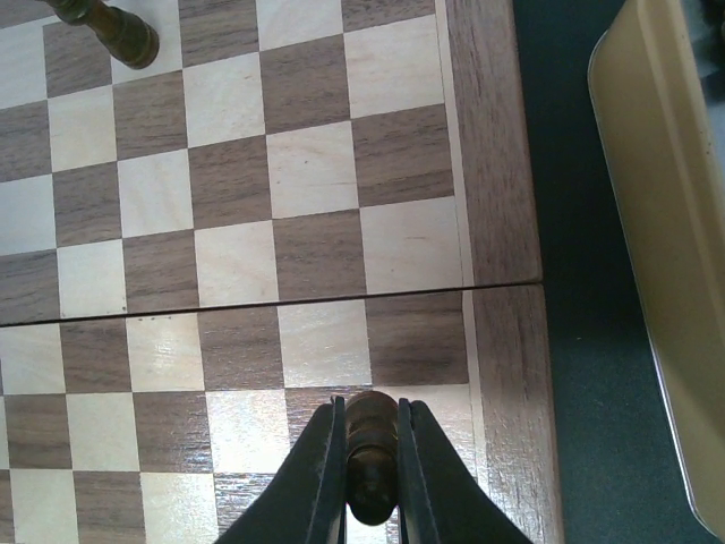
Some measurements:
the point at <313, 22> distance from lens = 15.0 centimetres
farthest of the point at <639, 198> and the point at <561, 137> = the point at <561, 137>
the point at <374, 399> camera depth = 11.8 centimetres
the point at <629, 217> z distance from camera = 14.3 centimetres
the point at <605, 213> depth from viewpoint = 15.0 centimetres
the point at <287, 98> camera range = 15.1 centimetres
